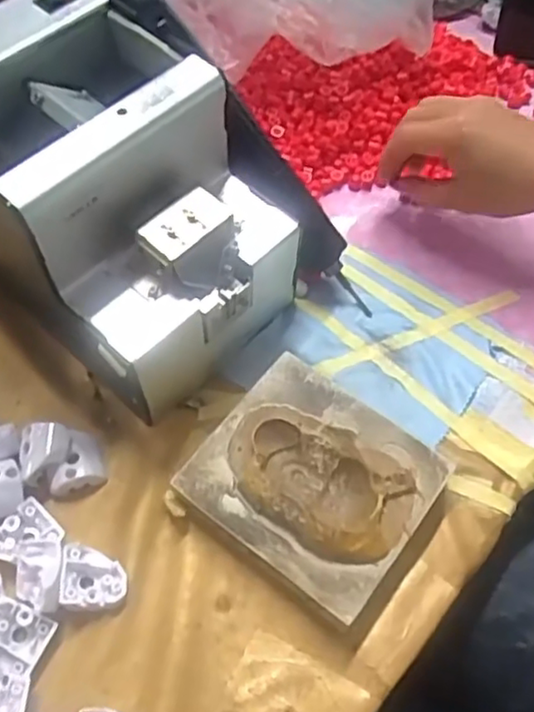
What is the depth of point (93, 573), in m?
0.326
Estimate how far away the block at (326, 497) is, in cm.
35.4
